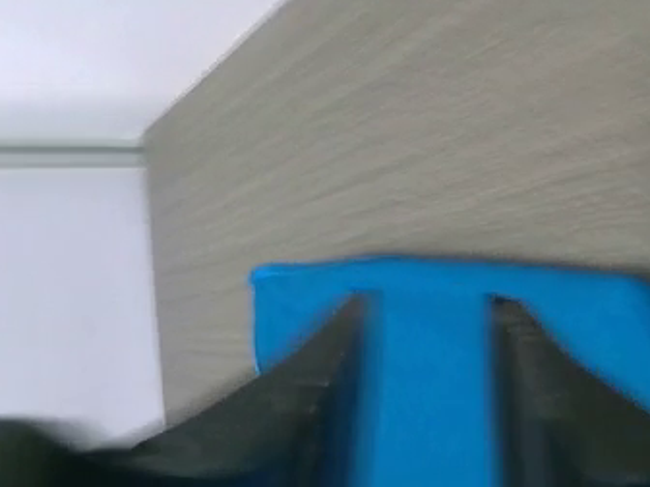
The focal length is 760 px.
1. How far does the camera sit from the spot at (182, 134) (inches)? Return JSON.
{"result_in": 28.4}
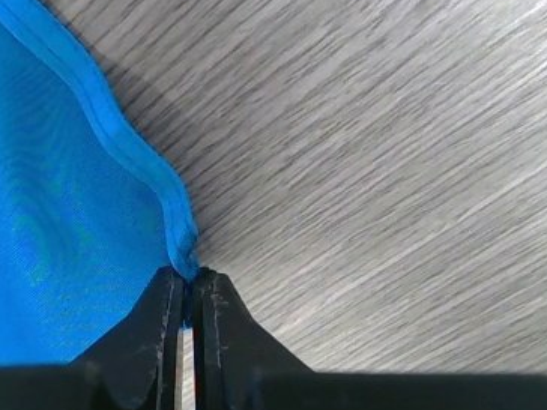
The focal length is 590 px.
2. How far does the camera sit from the spot at (218, 54) (inches)? Return JSON.
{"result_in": 5.1}
